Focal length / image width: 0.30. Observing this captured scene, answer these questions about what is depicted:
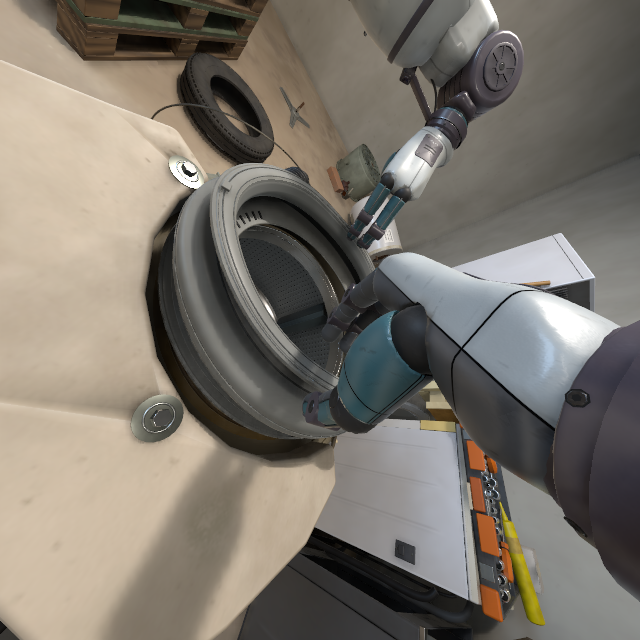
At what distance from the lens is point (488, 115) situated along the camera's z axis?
2378 millimetres

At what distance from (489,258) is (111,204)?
1912mm

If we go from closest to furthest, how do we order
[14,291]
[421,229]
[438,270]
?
1. [438,270]
2. [14,291]
3. [421,229]

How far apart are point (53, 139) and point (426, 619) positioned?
1.425 metres

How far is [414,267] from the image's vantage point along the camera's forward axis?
0.368 feet

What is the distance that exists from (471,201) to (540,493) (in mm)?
3173

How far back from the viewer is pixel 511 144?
2.482 metres

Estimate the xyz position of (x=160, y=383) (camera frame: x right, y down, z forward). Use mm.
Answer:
(-143, 57, 201)

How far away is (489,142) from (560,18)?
839 mm

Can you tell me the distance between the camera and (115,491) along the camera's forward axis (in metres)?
0.166

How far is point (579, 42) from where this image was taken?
1.923 meters

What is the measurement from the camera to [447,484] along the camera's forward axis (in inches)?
32.96

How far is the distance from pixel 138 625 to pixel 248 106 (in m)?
2.226

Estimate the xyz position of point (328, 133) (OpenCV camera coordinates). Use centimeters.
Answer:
(10.0, -219.4, 263.7)

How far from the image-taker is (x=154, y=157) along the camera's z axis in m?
0.241

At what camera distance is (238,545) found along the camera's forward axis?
8.68 inches

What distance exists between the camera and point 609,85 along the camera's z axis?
2.030 metres

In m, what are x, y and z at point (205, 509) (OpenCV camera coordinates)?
(-0.105, 0.174, 0.206)

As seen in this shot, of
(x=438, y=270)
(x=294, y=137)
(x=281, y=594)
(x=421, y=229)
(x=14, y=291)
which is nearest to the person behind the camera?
(x=438, y=270)

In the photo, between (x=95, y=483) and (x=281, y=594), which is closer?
(x=95, y=483)

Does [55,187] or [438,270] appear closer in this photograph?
[438,270]

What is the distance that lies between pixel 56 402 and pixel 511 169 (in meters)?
3.917

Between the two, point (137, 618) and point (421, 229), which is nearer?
point (137, 618)
